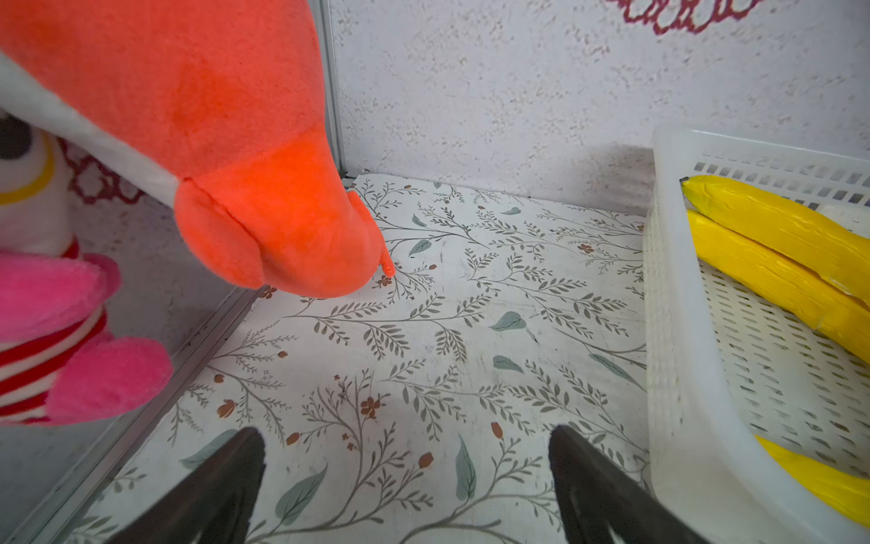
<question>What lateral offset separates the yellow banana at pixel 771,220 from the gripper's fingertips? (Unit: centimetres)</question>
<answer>right 28.0 centimetres</answer>
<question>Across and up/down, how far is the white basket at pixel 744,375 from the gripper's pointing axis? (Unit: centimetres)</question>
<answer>right 23.5 centimetres / down 7.2 centimetres</answer>
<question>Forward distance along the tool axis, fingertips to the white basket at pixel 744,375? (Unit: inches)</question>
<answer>3.9 inches</answer>
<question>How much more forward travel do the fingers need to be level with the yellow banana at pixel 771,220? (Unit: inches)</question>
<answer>6.5 inches</answer>
